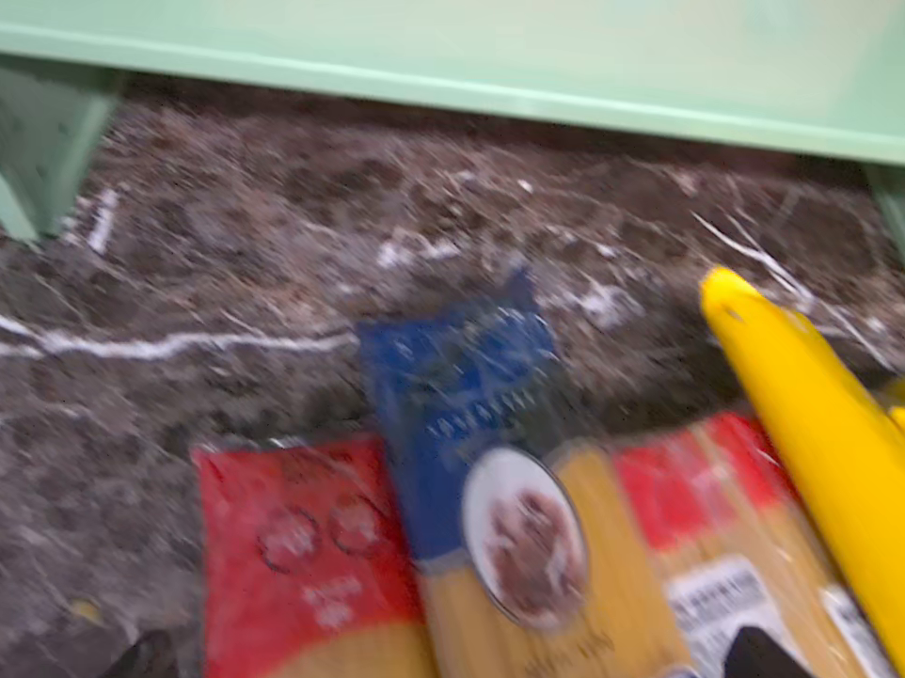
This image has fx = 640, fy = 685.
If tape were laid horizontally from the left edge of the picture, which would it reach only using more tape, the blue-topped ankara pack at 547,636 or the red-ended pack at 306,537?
The blue-topped ankara pack.
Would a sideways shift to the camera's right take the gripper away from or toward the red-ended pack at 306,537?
Away from.
